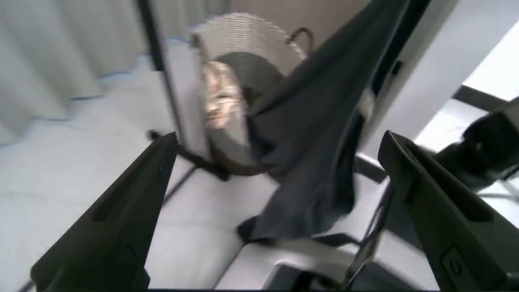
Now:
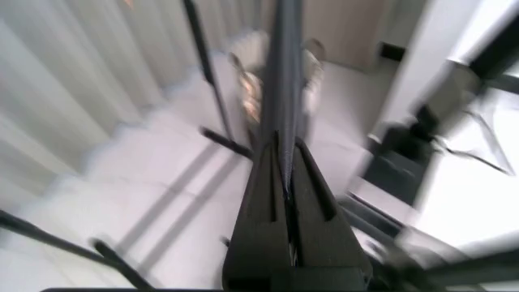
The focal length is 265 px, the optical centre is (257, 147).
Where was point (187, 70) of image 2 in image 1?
[136, 58]
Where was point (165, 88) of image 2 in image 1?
[103, 78]
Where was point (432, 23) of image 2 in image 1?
[455, 21]
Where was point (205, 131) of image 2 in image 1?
[153, 135]
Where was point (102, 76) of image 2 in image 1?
[1, 50]
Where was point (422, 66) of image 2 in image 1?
[431, 76]
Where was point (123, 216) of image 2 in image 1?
[21, 252]
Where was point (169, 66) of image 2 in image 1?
[110, 49]
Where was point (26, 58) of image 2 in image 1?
out of view
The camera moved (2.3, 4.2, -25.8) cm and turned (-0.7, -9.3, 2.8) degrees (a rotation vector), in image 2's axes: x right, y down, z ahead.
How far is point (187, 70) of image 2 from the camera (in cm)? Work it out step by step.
Match in image 1: (136, 58)
Lens distortion: small
Corrected for the turn = (136, 58) rotated by (0.7, 9.3, -2.8) degrees = (180, 64)
Shift in x = 180 - 187 = -7 px, too small to triangulate
Depth by eye ≈ 173.2 cm
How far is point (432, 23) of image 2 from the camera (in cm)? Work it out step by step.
Match in image 1: (455, 21)
Lens distortion: small
Corrected for the turn = (455, 21) rotated by (0.7, 9.3, -2.8) degrees = (526, -15)
Shift in x = 526 - 432 = 94 px
Pixels from centre = 526 - 257 = 269 px
Depth = (focal length × move right - pixels from centre × move ahead) / shift = (265 × 2.3 - 269 × (-25.8)) / 94 = (609.5 - (-6940.2)) / 94 = 7549.7 / 94 = 80.3 cm
